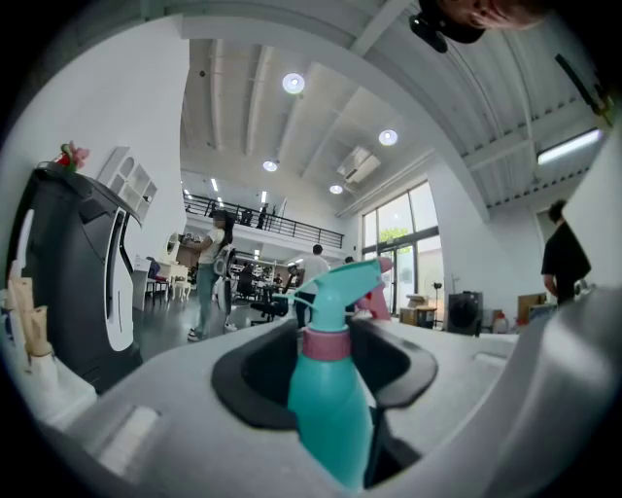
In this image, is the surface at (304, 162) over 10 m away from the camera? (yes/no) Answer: No.
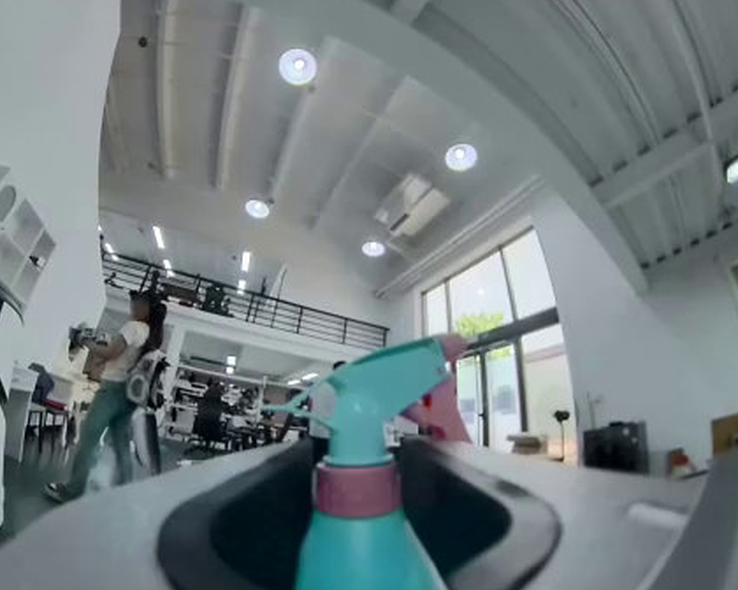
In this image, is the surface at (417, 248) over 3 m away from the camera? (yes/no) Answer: Yes.
